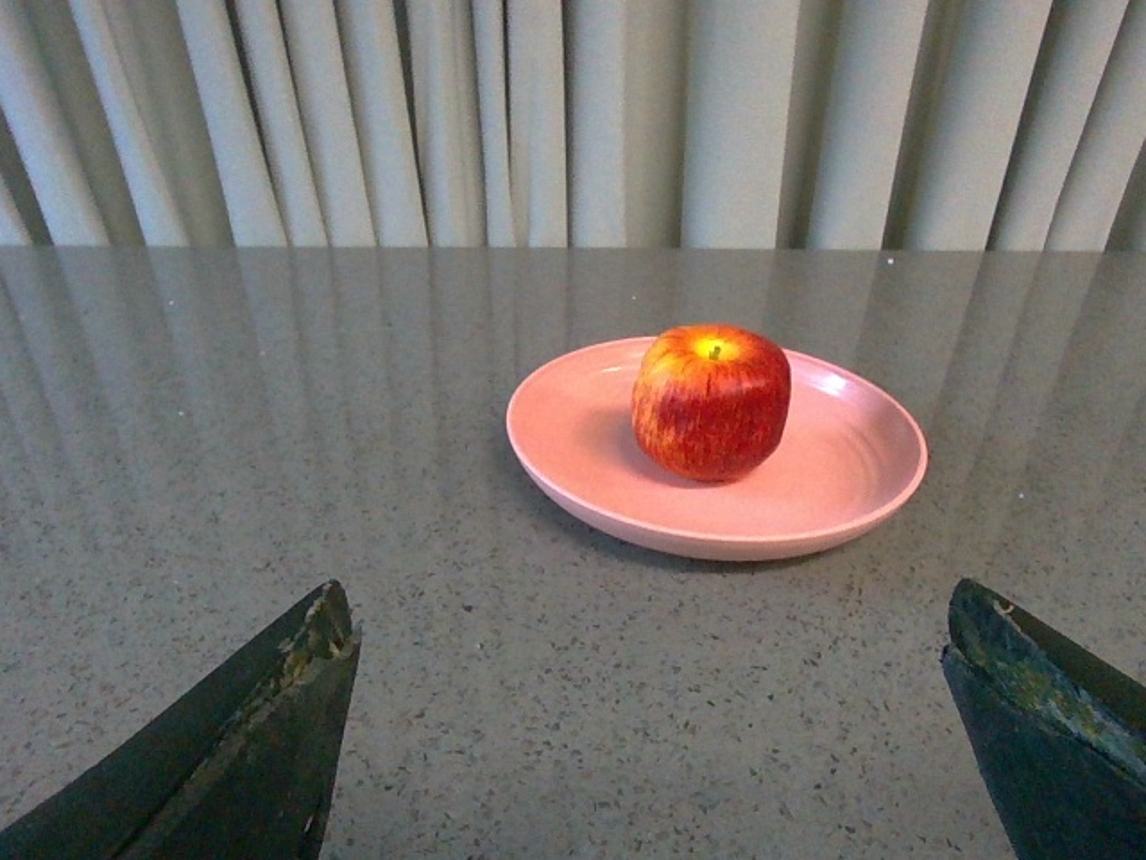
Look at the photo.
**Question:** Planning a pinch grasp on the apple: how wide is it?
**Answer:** The physical width of the apple comes out to 6.7 cm.

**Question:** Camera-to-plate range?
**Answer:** The plate has a depth from the camera of 32.9 cm.

